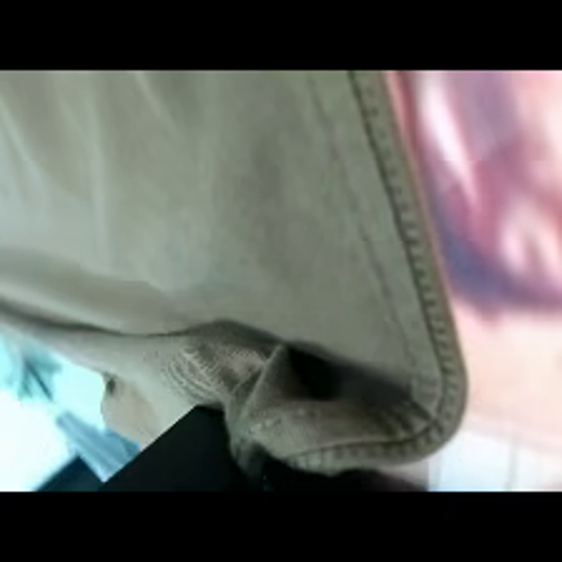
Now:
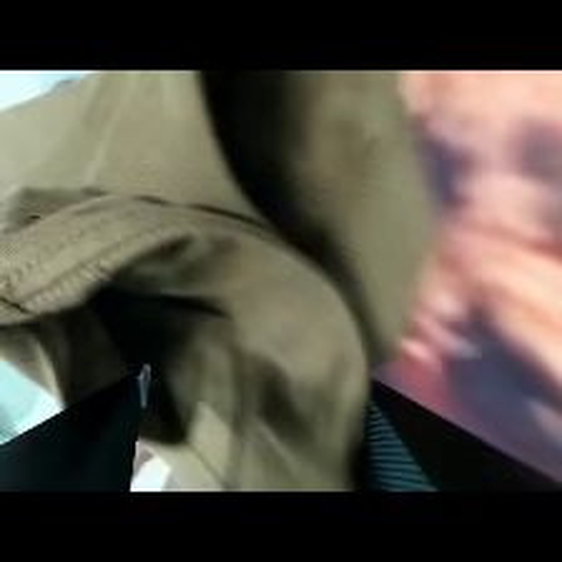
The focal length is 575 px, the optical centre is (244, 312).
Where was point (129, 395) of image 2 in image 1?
on the gripper
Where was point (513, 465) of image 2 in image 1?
on the gripper
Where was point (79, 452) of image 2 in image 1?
on the gripper
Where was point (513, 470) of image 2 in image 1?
on the gripper
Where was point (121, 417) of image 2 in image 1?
on the gripper
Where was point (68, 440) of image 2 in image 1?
on the gripper
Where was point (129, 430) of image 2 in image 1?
on the gripper
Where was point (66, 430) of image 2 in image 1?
on the gripper
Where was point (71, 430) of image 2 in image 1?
on the gripper
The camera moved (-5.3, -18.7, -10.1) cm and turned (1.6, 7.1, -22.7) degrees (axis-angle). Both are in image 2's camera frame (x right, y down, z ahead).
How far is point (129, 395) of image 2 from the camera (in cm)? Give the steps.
Same point in image 1: it moves with the camera, so can't triangulate
Depth by eye ~ 15.2 cm
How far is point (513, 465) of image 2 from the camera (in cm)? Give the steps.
Same point in image 1: it moves with the camera, so can't triangulate
Depth by eye ~ 10.3 cm
